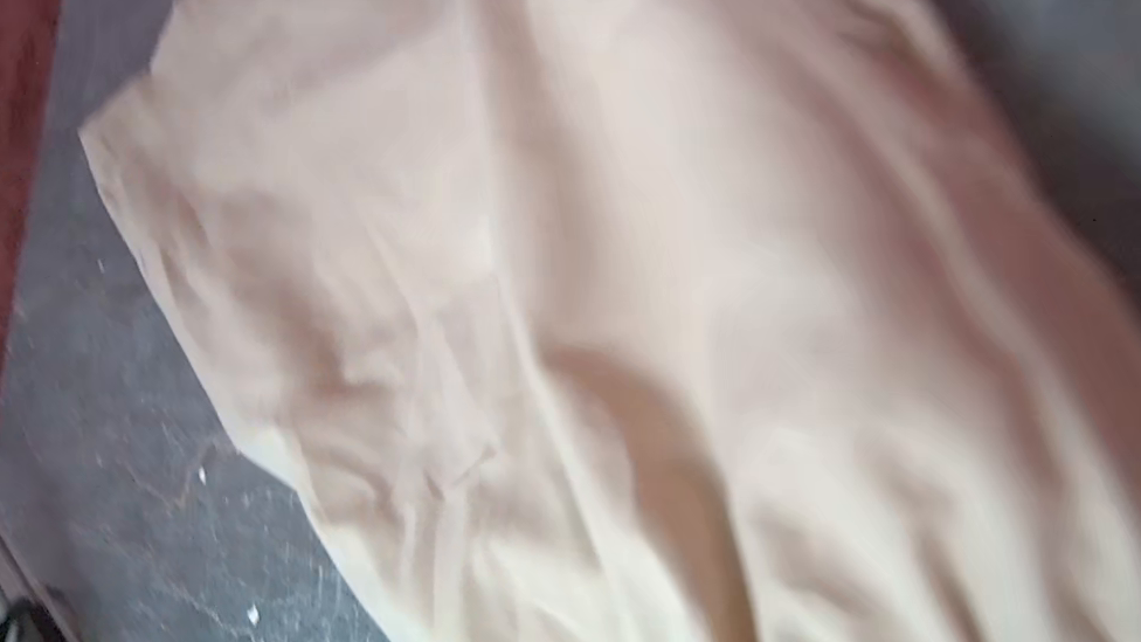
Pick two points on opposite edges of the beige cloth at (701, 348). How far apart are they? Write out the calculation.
Real span ≈ 24.7 cm
Endpoints: (363, 604), (999, 123)
Apparent span = √((999 - 363)² + (604 - 123)²) = 797 px
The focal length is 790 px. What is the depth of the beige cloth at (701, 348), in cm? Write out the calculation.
Depth = focal length × real span / apparent span = 790 × 24.7 / 797 = 24.5 cm
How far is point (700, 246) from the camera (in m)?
0.209
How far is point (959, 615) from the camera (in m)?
0.154
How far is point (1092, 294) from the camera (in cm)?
15.7
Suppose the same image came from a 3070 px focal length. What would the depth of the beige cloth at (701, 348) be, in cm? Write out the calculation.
Depth = focal length × real span / apparent span = 3070 × 24.7 / 797 = 95.1 cm
